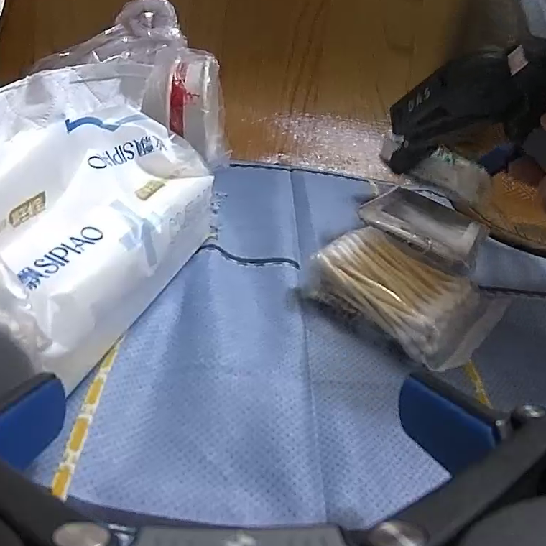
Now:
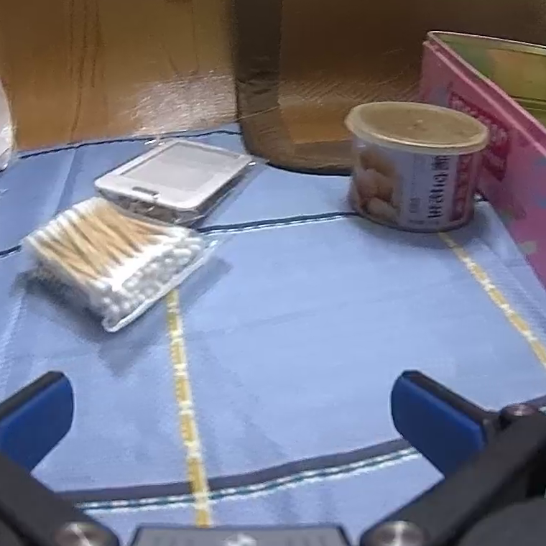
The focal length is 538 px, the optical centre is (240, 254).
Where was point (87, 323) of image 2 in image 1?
[388, 357]
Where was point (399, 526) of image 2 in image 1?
on the gripper
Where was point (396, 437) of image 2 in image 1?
out of view
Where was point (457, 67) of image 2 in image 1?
out of view
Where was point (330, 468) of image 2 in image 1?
out of view
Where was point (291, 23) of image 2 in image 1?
hidden
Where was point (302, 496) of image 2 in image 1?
out of view
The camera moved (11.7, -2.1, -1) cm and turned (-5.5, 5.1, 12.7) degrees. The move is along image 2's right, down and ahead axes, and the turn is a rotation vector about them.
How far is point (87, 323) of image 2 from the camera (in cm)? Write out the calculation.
In image 1: (388, 357)
Lens distortion: too large to triangulate
Estimated depth ≈ 23.6 cm
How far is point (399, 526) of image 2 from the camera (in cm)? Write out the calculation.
In image 1: it moves with the camera, so can't triangulate
Estimated depth ≈ 6.1 cm
